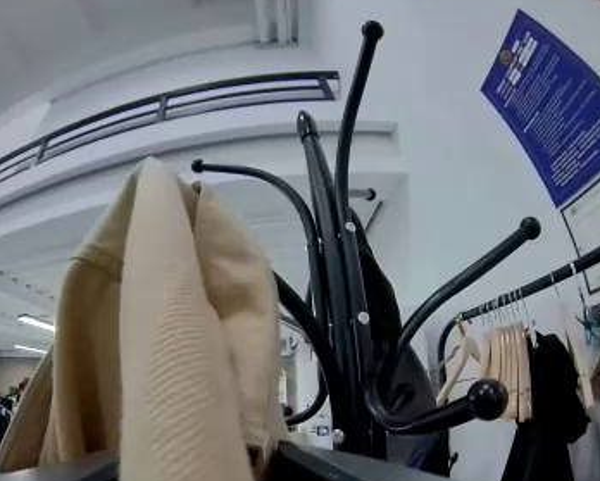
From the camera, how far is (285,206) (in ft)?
5.180

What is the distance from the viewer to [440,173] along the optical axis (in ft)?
3.730

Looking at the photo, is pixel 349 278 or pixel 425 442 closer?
pixel 349 278

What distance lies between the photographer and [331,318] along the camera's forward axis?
0.243m

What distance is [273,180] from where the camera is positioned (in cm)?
34.1

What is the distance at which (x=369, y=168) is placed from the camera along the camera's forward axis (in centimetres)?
141.7

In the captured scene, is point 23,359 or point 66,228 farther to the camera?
point 23,359

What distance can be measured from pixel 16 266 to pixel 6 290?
0.541 metres

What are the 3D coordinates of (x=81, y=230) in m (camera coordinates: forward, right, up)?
(1.337, -1.381, 0.153)

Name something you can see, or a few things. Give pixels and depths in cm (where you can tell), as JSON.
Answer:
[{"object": "rack", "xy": [349, 249], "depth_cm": 27.1}, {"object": "garment", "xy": [175, 390]}]

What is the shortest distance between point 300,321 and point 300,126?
0.288 meters

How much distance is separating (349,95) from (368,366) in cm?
26.9

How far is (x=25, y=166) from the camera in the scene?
66.24 inches

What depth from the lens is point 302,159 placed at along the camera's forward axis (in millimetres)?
1406

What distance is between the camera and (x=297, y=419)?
0.690ft

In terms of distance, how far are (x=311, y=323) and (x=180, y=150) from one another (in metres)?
1.471

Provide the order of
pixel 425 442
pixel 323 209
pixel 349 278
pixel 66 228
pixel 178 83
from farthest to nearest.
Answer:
pixel 178 83
pixel 66 228
pixel 425 442
pixel 323 209
pixel 349 278

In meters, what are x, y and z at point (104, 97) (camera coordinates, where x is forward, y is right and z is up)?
(2.377, -2.019, 1.789)
